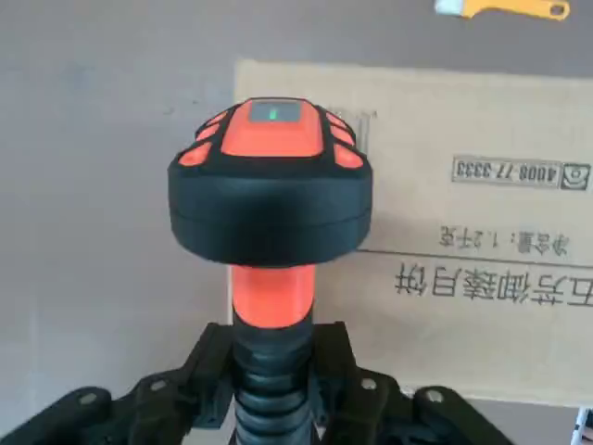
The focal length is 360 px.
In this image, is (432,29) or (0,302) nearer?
(432,29)

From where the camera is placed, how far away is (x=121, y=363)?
50.0cm

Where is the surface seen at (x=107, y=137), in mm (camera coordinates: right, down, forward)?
(-242, -112, 449)

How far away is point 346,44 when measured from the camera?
0.417m

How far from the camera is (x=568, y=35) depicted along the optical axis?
40.3cm

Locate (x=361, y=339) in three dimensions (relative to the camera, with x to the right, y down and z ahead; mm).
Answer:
(39, 71, 223)

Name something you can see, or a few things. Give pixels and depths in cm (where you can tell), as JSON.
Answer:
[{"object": "scanner", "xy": [273, 185]}, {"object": "box", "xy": [426, 233], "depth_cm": 20.9}]

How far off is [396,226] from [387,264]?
0.92 inches

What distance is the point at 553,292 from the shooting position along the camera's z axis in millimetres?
210

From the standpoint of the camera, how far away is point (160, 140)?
446 millimetres

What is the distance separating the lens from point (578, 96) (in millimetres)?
195

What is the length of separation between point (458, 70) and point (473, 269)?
0.302m

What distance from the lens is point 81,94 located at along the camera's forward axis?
1.451ft

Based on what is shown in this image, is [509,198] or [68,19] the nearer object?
[509,198]

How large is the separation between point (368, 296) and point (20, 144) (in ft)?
1.601

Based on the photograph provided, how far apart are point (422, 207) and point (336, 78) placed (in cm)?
8.8

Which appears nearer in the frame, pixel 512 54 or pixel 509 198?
pixel 509 198

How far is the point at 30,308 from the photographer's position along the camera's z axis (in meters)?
0.494
